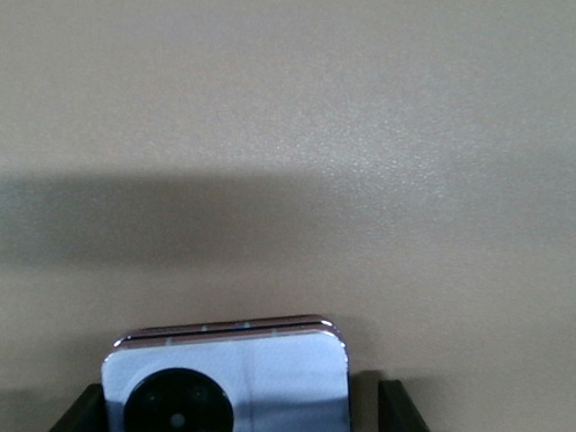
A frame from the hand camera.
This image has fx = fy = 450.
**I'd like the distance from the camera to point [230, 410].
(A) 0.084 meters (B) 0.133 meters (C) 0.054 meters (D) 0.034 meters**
(B)

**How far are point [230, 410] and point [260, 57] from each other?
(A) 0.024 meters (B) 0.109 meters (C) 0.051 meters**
(B)

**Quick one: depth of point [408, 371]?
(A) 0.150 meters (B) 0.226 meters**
(A)

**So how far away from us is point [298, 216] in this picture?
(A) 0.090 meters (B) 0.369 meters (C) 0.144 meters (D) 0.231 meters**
(C)

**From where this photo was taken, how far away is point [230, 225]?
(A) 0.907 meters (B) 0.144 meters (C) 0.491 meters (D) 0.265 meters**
(B)

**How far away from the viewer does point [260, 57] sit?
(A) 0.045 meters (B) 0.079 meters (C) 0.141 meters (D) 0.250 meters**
(C)

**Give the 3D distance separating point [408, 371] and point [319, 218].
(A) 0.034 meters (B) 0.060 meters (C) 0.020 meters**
(B)

